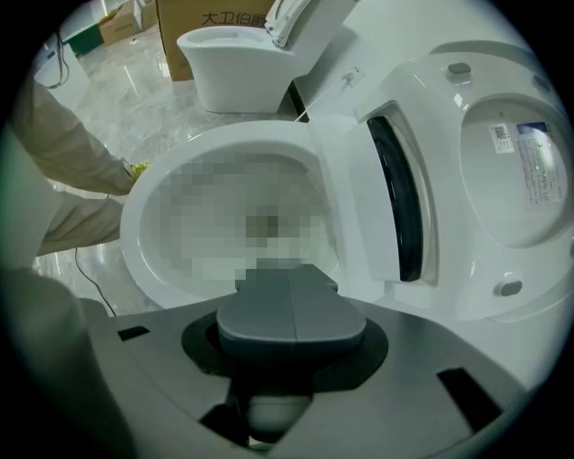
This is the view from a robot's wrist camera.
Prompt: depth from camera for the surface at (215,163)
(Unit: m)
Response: Approximately 0.228m.

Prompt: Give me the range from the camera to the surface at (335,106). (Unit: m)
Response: About 0.461m from the camera.

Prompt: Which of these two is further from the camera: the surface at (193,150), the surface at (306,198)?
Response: the surface at (306,198)

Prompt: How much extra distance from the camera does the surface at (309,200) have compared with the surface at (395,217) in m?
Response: Just about 0.188m.

